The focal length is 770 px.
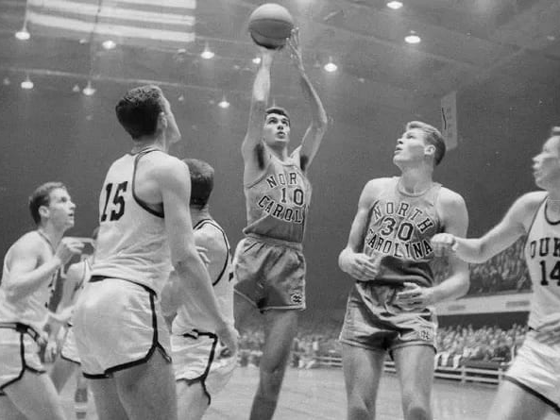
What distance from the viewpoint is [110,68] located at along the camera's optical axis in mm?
12591

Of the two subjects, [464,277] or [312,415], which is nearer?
[464,277]

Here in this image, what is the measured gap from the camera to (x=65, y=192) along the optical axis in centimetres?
421

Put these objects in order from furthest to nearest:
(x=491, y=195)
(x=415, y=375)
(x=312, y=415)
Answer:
(x=491, y=195), (x=312, y=415), (x=415, y=375)

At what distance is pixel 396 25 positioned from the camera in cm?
1015

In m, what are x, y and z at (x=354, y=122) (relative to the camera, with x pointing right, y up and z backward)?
(1.12, 1.32, -11.62)

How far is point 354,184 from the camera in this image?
12.2m

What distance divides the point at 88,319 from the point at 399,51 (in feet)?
29.0

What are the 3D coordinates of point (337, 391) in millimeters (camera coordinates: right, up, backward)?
(664, -2091, -8901)

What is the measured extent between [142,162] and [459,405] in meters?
5.68

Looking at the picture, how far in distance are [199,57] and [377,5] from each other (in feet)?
10.1

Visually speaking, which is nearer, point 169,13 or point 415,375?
point 415,375

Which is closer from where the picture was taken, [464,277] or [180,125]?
[464,277]

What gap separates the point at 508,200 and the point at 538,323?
18.9 feet

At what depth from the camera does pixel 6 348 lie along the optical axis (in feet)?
11.8

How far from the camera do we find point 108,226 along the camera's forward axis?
7.73ft

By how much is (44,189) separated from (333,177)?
28.0 feet

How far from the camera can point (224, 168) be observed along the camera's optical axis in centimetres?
1309

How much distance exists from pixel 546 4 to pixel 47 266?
6.80 m

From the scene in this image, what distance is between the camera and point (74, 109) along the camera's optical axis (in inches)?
518

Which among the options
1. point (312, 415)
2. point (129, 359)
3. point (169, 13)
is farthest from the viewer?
point (169, 13)

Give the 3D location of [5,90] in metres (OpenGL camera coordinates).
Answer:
(-4.43, 1.93, -12.42)

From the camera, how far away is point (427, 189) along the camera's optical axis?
3.44 meters
